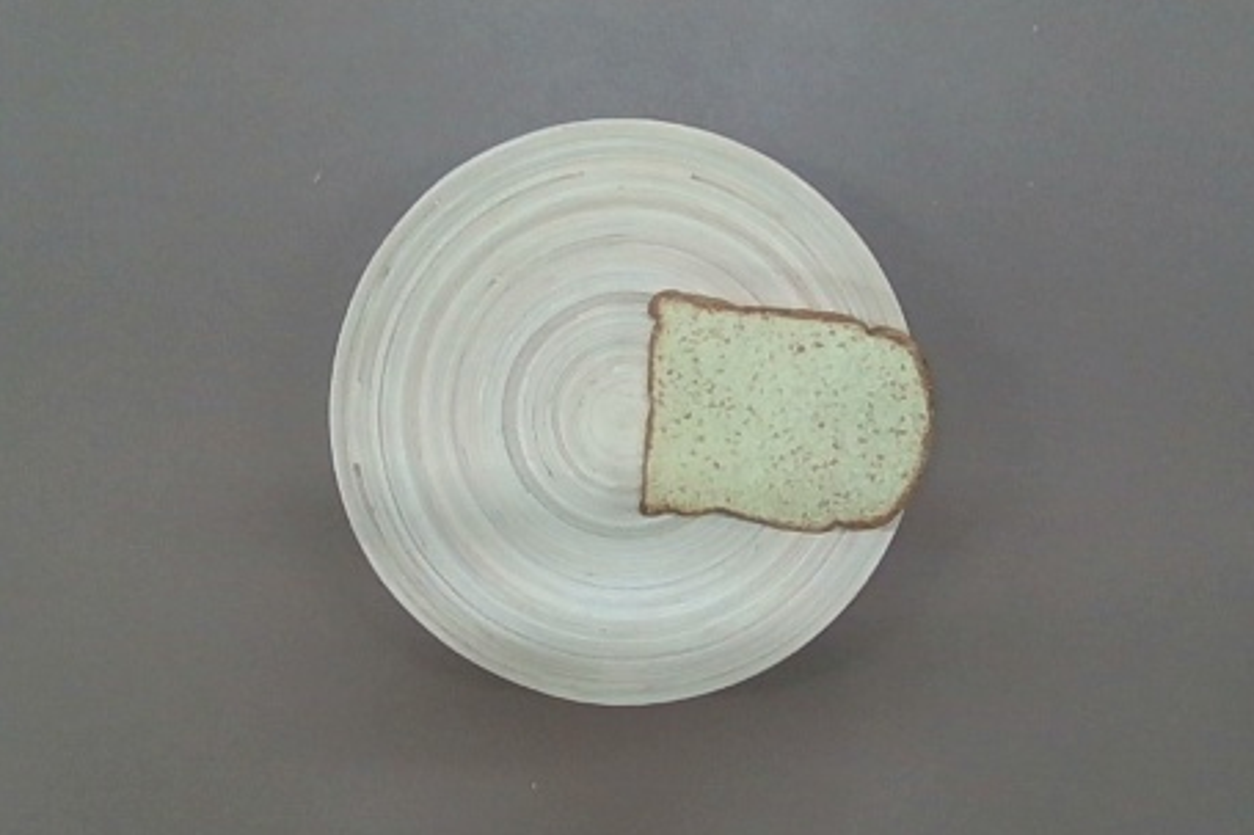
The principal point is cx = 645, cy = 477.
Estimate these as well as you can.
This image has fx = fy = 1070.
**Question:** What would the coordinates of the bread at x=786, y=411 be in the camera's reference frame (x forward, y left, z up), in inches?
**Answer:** (21.0, -2.8, 1.3)

